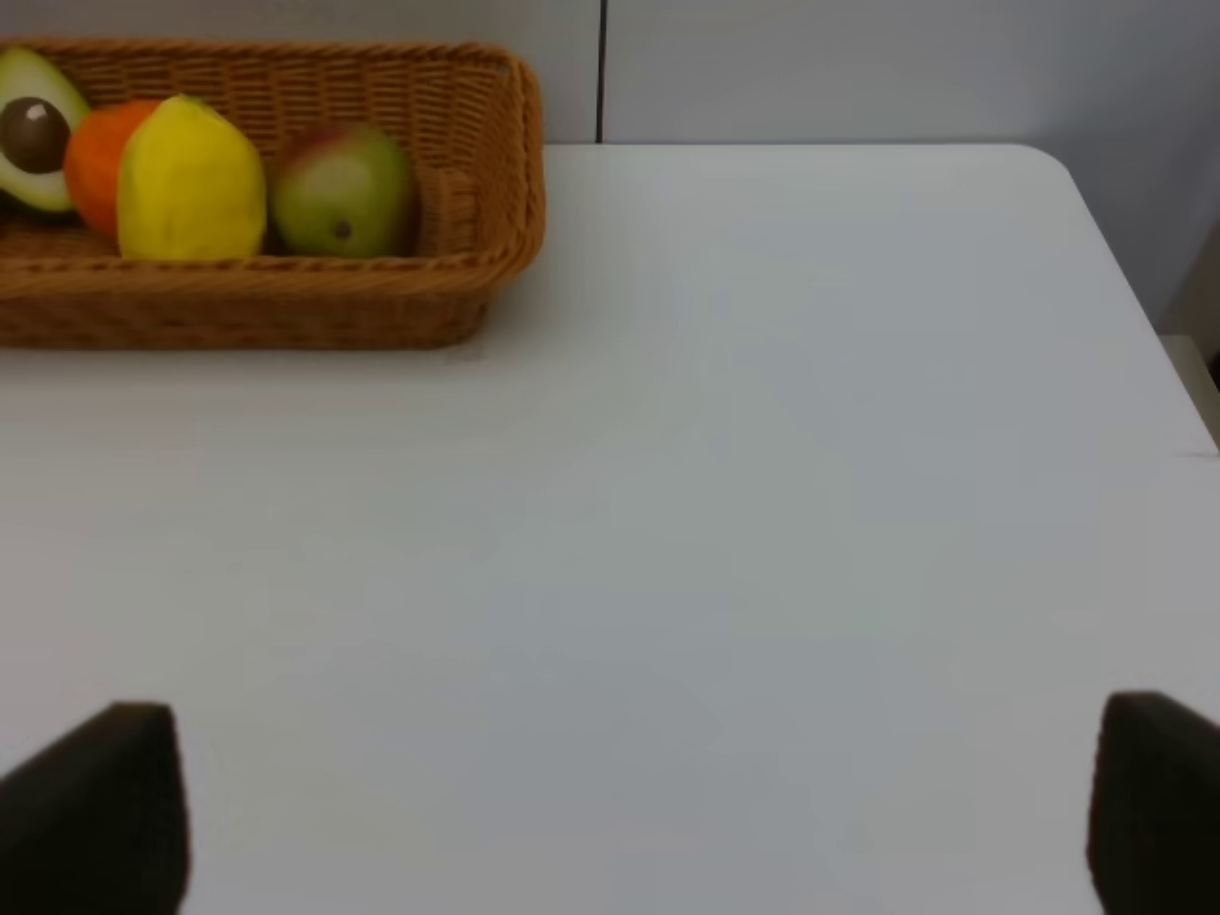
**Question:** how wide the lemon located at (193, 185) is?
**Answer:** approx. 63 mm

